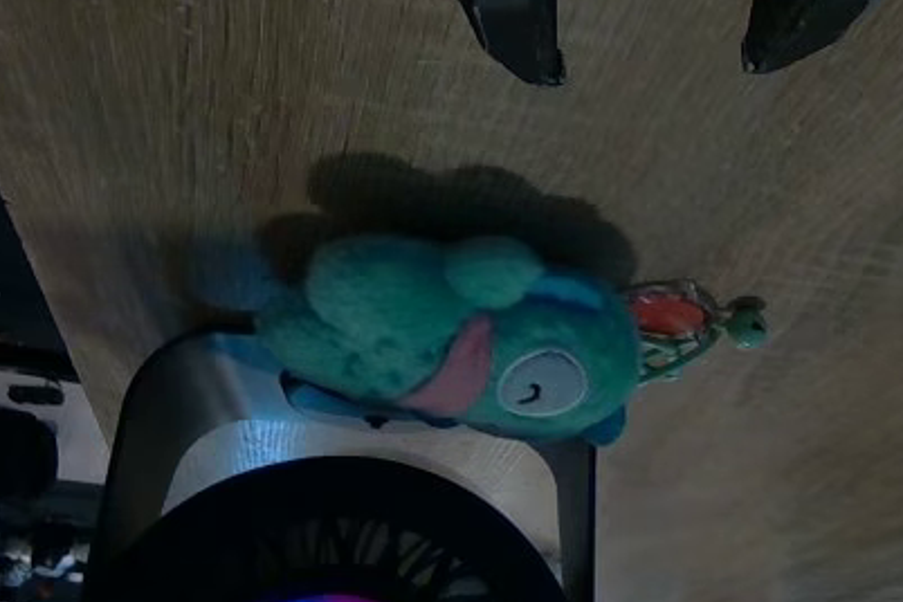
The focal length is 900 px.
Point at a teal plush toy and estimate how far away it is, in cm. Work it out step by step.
Position in the image: (481, 338)
Edges: (285, 296), (638, 362)
Apparent span = sqrt((638 - 285)**2 + (362 - 296)**2) = 359 px
Actual span ~ 10.0 cm
Depth = focal length * actual span / apparent span = 900 * 10.0 / 359 = 25.1 cm
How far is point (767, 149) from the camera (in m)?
0.221
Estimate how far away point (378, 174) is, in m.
0.235
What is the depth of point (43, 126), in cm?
22.1
